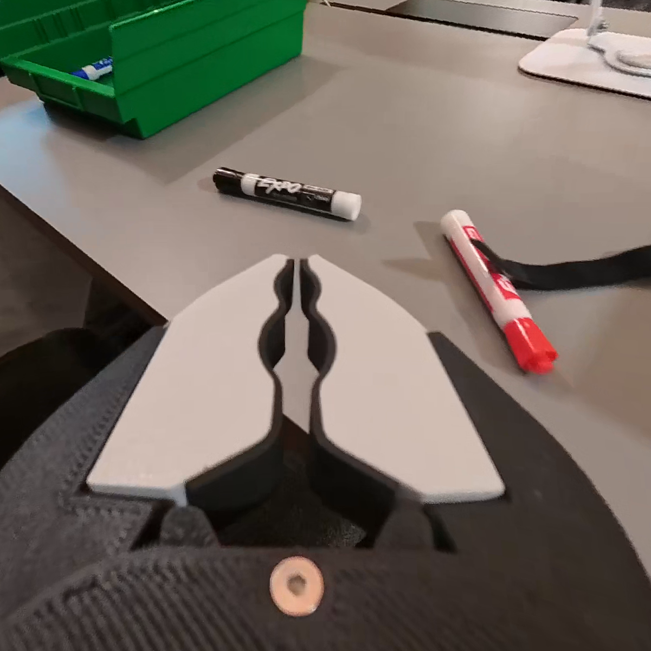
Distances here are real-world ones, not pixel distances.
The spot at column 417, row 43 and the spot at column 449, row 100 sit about 17 cm from each other.
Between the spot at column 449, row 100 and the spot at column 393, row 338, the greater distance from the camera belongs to the spot at column 449, row 100.
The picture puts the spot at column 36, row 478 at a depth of 7 cm.
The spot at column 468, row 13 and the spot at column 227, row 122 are 44 cm apart.
